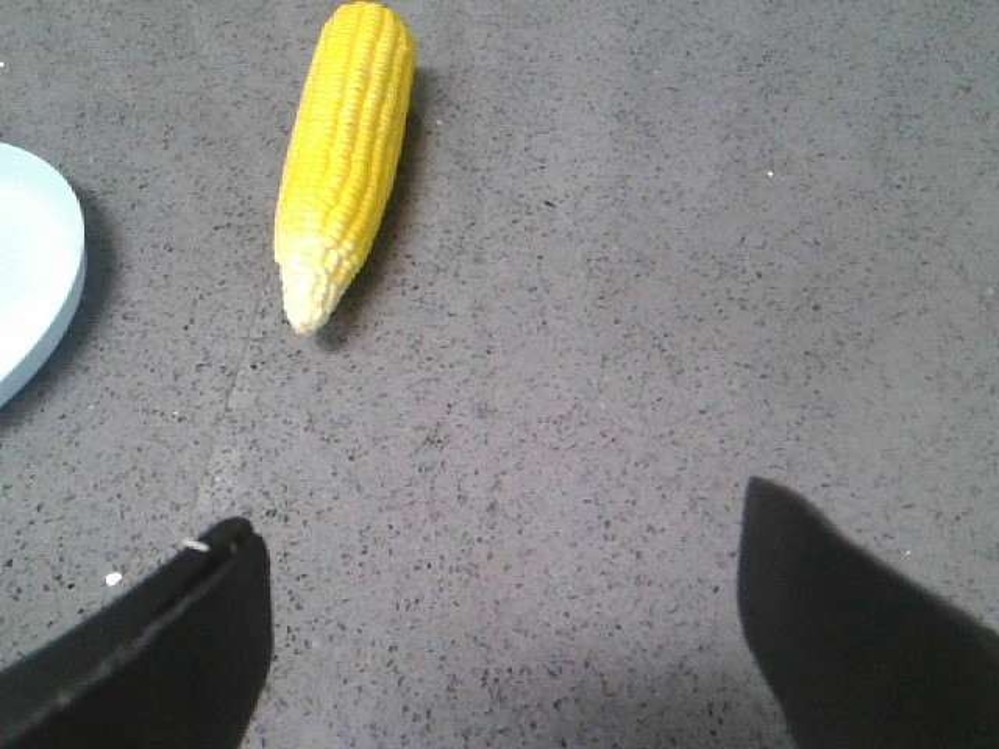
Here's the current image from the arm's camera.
The forward distance from the fingertips along the gripper's pointing direction to the corn at pixel (345, 147) is 23.7 cm.
The lateral offset of the corn at pixel (345, 147) from the gripper fingertips is 6.8 cm left.
The side-to-side move that centers the gripper on the plate at pixel (42, 264) is 20.4 cm left.
The remaining forward travel before the fingers are even with the plate at pixel (42, 264) is 23.5 cm.
In the wrist camera image, pointing straight at the corn at pixel (345, 147) requires the gripper to move up.
